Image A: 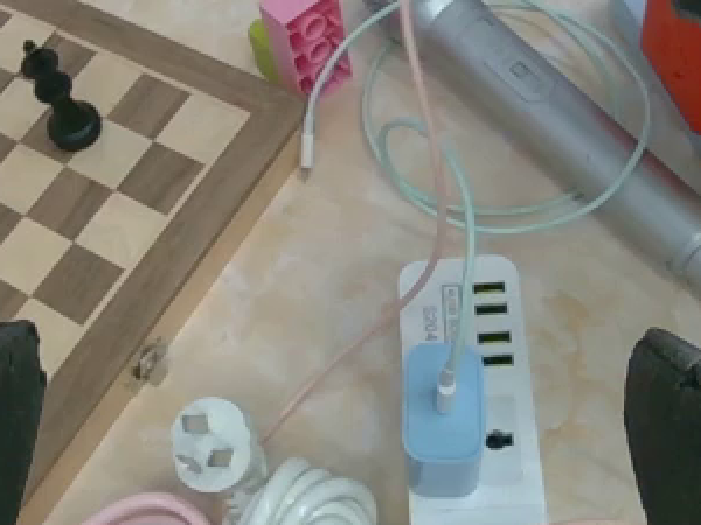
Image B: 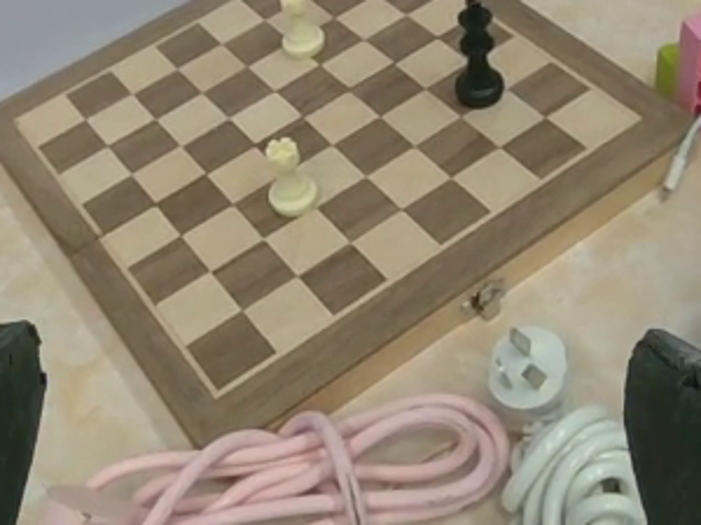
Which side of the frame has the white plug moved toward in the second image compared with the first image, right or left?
Right

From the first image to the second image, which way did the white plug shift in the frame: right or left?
Right

